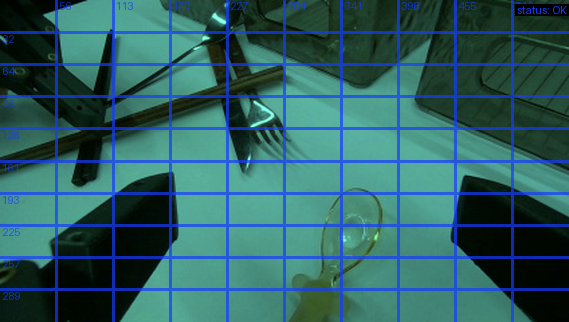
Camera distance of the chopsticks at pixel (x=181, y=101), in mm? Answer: 229 mm.
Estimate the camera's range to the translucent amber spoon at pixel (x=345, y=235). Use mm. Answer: 152 mm.
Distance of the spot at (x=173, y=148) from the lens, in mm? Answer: 211 mm.
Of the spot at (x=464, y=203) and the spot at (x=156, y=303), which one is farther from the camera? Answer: The spot at (x=156, y=303).
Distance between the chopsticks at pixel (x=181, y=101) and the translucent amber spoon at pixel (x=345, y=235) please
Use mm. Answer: 161 mm.
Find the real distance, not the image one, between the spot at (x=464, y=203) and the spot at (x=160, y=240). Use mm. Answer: 89 mm.
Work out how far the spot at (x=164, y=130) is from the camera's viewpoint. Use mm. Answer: 225 mm.
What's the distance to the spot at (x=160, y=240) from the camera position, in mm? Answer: 79 mm.
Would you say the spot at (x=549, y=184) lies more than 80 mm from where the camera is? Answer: Yes.
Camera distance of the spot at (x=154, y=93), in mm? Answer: 262 mm.
